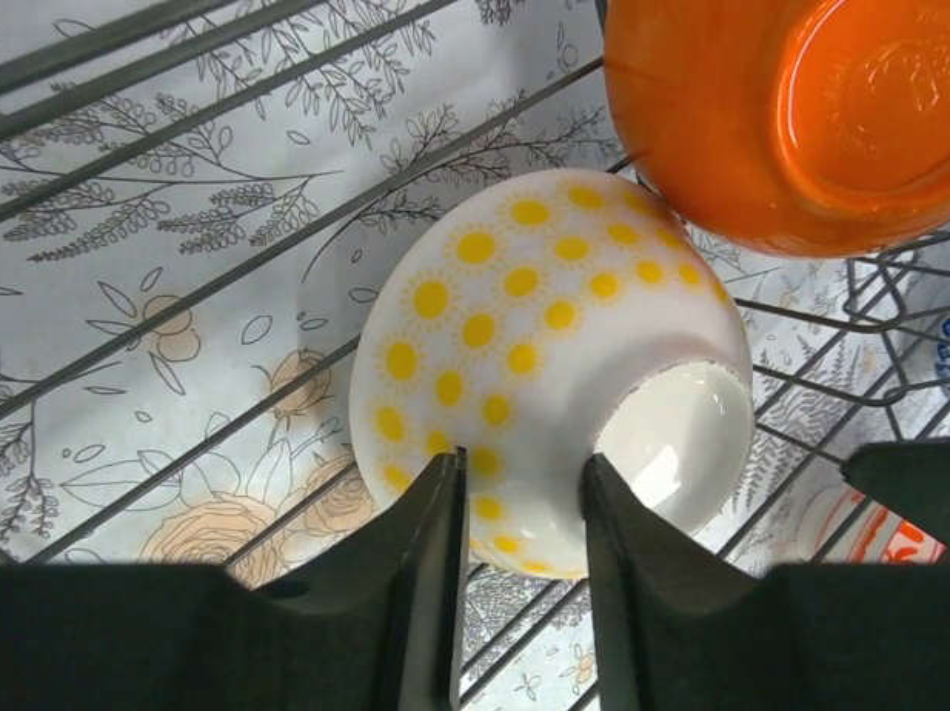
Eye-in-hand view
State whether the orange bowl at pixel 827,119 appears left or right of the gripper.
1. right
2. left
1
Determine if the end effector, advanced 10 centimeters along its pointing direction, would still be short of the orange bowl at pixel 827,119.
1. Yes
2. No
2
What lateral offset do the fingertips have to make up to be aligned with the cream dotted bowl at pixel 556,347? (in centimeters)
0.7 centimeters to the right.
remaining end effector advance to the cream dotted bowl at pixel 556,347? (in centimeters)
1.2 centimeters.
